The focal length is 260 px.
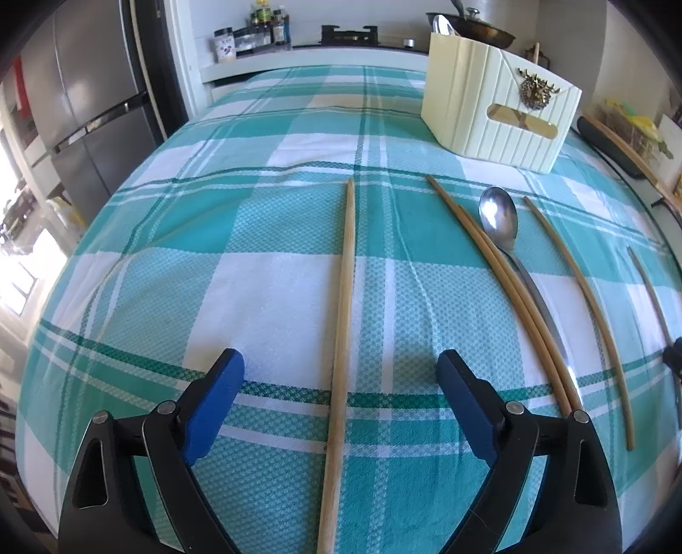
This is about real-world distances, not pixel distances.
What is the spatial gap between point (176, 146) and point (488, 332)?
0.38m

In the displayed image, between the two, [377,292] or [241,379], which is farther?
[377,292]

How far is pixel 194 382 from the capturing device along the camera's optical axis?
0.08 metres

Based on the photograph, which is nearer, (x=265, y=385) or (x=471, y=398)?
(x=471, y=398)

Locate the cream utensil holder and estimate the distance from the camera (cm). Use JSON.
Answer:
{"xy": [499, 110], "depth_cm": 17.5}

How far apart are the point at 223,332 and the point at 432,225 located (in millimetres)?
143

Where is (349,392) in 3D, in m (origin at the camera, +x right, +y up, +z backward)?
(0.005, -0.048, -0.107)

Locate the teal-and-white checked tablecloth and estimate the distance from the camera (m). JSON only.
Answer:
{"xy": [264, 298], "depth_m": 0.134}

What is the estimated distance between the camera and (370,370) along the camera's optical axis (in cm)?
11.2

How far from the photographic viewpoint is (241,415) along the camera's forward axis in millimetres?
100

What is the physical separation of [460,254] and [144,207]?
0.861ft

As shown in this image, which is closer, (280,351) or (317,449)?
(317,449)

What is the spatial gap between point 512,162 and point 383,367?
0.26 m

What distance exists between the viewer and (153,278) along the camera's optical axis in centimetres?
14.1

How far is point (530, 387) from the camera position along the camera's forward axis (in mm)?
102

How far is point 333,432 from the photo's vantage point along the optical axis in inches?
3.77

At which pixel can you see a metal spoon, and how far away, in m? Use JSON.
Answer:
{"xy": [499, 217], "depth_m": 0.150}

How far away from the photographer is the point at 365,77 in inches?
16.65

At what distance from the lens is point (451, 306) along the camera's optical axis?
13.0cm

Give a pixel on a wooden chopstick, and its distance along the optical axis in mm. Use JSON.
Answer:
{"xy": [343, 324], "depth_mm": 126}

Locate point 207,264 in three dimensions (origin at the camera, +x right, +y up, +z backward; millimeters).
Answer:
(-81, 11, -147)
